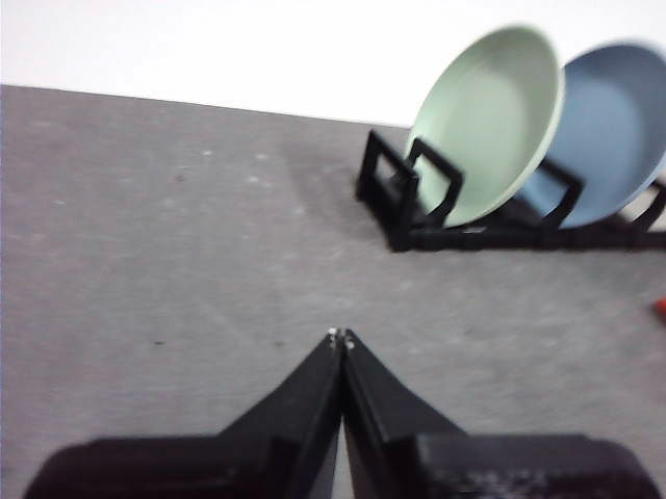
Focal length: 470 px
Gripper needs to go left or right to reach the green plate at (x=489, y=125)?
From what I can see, right.
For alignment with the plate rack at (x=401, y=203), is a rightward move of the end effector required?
Yes
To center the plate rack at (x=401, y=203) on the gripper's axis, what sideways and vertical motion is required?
Move the gripper 5.6 cm to the right and 4.0 cm down.
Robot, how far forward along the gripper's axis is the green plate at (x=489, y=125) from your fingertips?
36.9 cm more.
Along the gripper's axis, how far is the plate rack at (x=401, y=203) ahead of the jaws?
Looks like 30.8 cm.
